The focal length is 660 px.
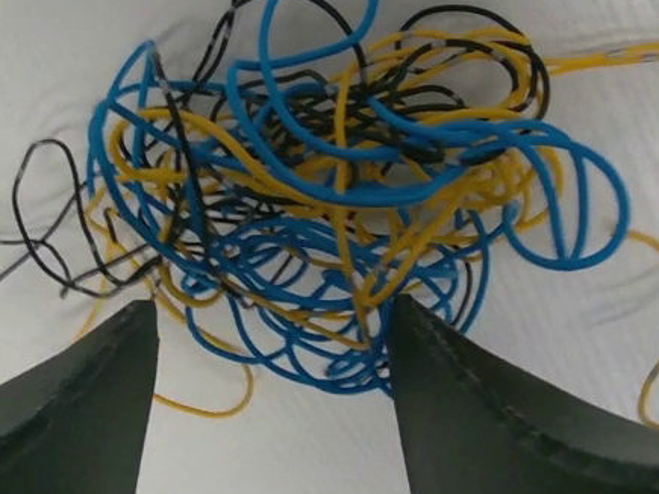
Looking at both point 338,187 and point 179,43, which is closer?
point 338,187

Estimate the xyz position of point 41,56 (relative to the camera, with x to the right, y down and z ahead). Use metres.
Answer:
(-0.083, -0.055, 0.181)

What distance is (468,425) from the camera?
3.50 inches

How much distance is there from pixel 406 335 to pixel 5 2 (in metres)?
0.15

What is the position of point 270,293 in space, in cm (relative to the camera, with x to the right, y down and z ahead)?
(-1.6, 1.2, 17.4)

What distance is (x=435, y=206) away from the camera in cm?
15.2

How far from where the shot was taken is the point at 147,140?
17.3 cm

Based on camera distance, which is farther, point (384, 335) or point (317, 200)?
point (384, 335)

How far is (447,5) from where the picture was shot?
15.3 centimetres

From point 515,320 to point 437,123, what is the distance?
0.07 meters

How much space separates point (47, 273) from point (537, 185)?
15.6cm

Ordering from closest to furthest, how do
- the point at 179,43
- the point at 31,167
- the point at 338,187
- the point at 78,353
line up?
the point at 78,353 → the point at 338,187 → the point at 179,43 → the point at 31,167

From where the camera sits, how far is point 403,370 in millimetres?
131

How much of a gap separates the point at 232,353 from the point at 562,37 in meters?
0.13

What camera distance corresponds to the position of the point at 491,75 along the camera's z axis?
6.23 inches

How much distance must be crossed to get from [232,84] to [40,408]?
0.09 metres

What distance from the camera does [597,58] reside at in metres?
0.15

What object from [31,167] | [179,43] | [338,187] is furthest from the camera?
[31,167]

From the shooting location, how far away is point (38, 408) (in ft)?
0.27

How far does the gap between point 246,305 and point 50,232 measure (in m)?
0.07

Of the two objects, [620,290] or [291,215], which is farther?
[620,290]

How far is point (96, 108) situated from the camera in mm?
184

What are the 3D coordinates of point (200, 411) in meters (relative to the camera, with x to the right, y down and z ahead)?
(-0.045, 0.057, 0.225)
